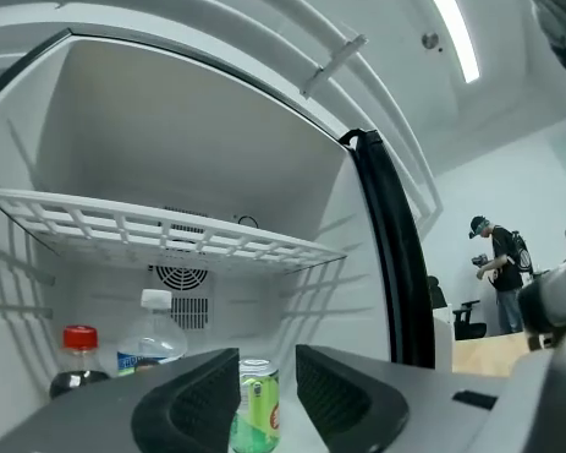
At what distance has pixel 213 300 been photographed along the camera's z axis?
10.43 inches

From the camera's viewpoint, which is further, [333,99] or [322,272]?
[333,99]

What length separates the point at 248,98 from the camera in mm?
186

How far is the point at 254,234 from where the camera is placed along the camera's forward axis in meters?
0.155

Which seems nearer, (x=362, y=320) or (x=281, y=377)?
(x=362, y=320)

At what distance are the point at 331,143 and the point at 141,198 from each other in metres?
0.304

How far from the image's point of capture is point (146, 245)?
148 mm

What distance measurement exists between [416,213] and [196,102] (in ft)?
9.387

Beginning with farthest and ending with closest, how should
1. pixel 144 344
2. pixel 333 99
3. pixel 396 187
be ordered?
pixel 333 99 → pixel 396 187 → pixel 144 344

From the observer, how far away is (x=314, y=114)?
1.050 m

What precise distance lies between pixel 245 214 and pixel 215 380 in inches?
12.63

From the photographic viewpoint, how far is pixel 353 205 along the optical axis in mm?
251

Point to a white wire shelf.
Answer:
(161, 230)

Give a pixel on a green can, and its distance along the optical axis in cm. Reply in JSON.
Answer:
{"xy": [258, 407], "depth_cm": 13.4}

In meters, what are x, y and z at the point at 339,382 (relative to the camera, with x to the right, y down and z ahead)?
(0.024, 0.061, 0.058)

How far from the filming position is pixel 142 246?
15.0 centimetres

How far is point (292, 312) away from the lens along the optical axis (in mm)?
287

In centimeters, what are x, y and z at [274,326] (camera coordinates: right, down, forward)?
(-1.3, 18.1, 30.6)

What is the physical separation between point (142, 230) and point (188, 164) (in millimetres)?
160

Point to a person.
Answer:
[500,273]
